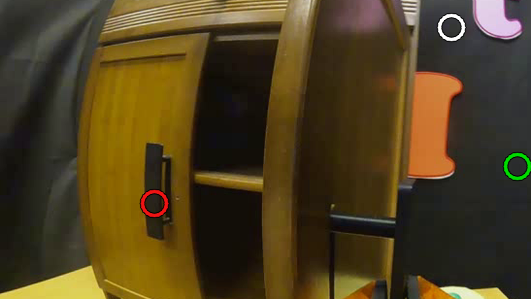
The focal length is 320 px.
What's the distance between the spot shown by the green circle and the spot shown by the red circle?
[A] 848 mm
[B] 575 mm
[A]
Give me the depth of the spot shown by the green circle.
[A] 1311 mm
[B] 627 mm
[B]
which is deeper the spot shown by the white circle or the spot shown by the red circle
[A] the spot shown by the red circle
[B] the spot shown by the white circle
[B]
